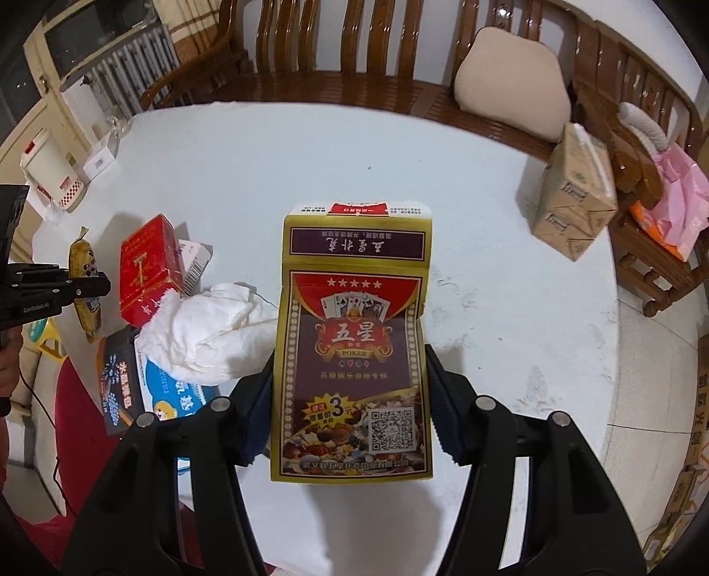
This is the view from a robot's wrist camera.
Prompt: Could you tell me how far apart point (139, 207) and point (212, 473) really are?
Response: Straight line: 14.5 inches.

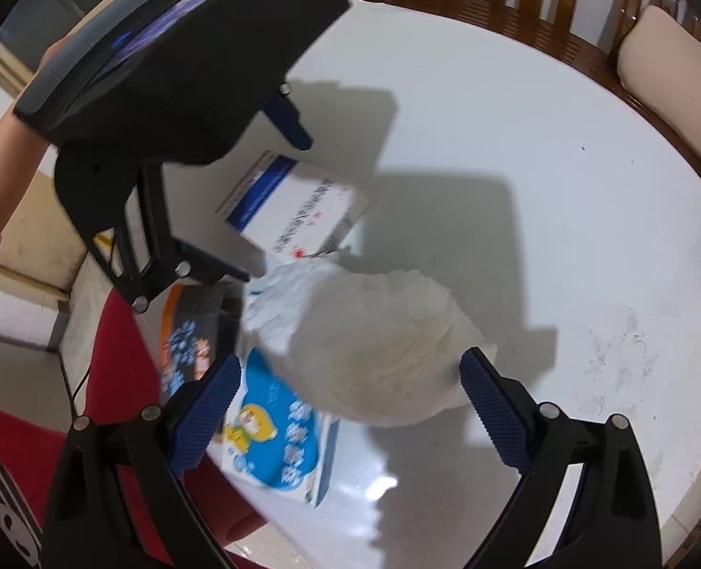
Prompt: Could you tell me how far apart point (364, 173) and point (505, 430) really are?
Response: Straight line: 6.6 inches.

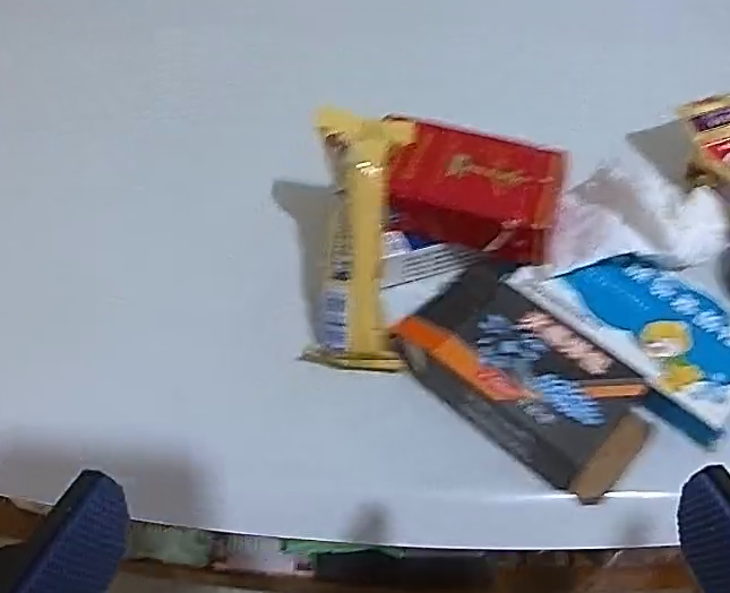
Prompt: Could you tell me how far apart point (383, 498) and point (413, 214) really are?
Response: Straight line: 4.6 inches.

